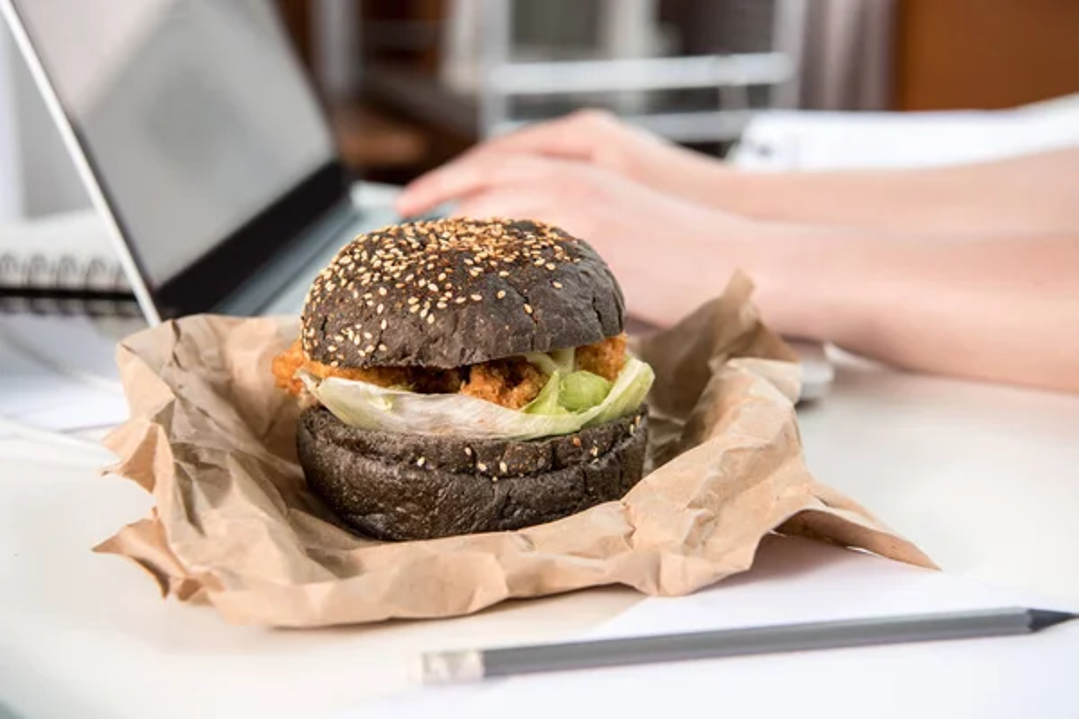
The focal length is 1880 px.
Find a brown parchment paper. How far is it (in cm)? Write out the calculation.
Position in the image: (347, 577)
Edge pixels: (110, 470), (909, 541)
Size in pixels = √((909 − 110)² + (541 − 470)²) = 802 px
Physical size ≈ 25.0 cm
Distance = focal length × physical size ÷ size in pixels = 1880 × 25.0 ÷ 802 = 58.6 cm
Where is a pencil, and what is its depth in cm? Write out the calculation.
Position in the image: (734, 640)
Edge pixels: (421, 667), (1069, 613)
Size in pixels = √((1069 − 421)² + (667 − 613)²) = 650 px
Physical size ≈ 18.1 cm
Distance = focal length × physical size ÷ size in pixels = 1880 × 18.1 ÷ 650 = 52.4 cm
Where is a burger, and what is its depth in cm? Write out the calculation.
Position in the image: (464, 381)
Edge pixels: (277, 385), (651, 374)
Size in pixels = √((651 − 277)² + (385 − 374)²) = 374 px
Physical size ≈ 12.0 cm
Distance = focal length × physical size ÷ size in pixels = 1880 × 12.0 ÷ 374 = 60.3 cm
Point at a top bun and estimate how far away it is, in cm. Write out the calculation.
Position in the image: (459, 295)
Edge pixels: (304, 306), (617, 284)
Size in pixels = √((617 − 304)² + (306 − 284)²) = 314 px
Physical size ≈ 10.1 cm
Distance = focal length × physical size ÷ size in pixels = 1880 × 10.1 ÷ 314 = 60.5 cm
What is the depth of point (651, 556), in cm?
55.7
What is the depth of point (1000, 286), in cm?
75.4
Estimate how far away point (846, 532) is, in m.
0.587
